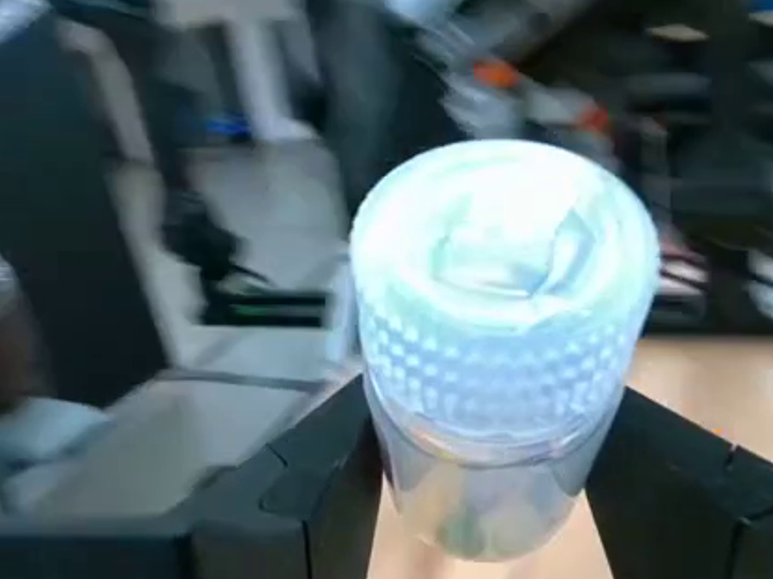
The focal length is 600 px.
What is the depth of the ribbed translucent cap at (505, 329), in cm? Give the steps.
Physical span ≈ 3.5 cm
Edges: (505, 141), (505, 459)
Span in the image = 459 - 141 = 318 px
Depth = focal length × physical span / span in the image = 600 × 3.5 / 318 = 6.6 cm
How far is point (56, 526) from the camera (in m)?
0.035
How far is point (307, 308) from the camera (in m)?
0.762
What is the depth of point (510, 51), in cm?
18.2
